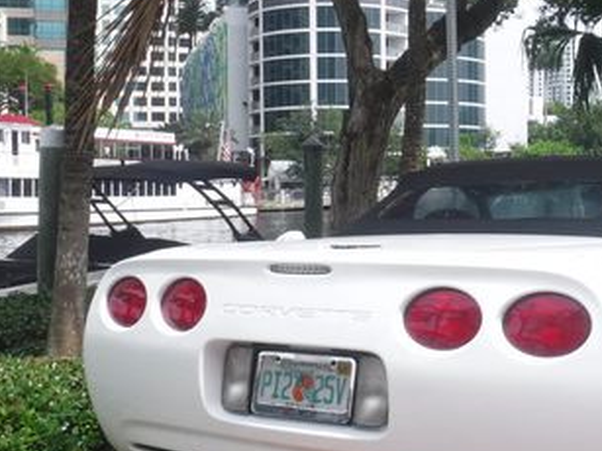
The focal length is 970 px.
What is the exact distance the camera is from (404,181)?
4303mm

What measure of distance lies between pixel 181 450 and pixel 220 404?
0.74 feet

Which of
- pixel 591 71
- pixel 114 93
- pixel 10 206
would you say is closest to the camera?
pixel 114 93

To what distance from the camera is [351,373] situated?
8.77 feet

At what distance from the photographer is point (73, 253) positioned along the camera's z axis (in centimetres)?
556

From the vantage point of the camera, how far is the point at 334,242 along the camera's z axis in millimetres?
3466

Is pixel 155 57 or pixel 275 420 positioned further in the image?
pixel 155 57

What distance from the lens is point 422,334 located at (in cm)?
257

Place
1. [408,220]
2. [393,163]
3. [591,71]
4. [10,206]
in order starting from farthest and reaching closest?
[393,163] > [10,206] > [591,71] > [408,220]

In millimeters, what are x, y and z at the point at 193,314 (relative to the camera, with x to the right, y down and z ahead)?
(-323, 272, 3030)

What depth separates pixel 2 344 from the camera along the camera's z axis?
21.7ft

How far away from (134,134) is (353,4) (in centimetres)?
3386

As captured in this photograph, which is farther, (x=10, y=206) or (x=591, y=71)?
(x=10, y=206)

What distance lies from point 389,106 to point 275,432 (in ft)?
14.6

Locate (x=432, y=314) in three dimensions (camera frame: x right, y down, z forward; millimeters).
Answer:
(350, 238, 2578)

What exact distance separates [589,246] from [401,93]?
4270 mm

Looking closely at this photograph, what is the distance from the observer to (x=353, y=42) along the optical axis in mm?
7002

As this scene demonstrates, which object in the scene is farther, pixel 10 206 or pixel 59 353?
pixel 10 206

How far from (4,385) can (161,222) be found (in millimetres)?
40772

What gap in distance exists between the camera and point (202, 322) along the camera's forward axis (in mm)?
2954

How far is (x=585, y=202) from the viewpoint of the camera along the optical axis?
368cm

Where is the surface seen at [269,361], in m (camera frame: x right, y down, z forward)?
(-0.09, 0.39, 2.84)

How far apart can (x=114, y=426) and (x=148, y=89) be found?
242 centimetres
